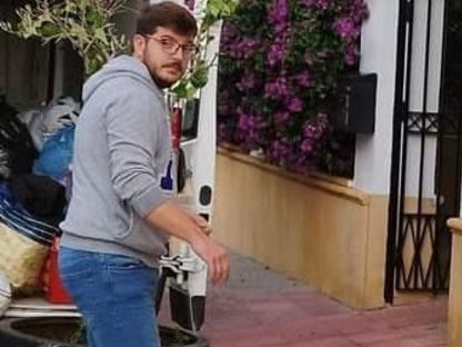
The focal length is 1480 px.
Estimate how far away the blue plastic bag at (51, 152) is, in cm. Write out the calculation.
Edge pixels: (67, 123), (57, 180)
Real size ~ 30.2 cm
Size in pixels = sqrt((67 - 57)**2 + (180 - 123)**2) = 58 px
Depth = focal length * real size / size in pixels = 1480 * 30.2 / 58 = 770.6 cm
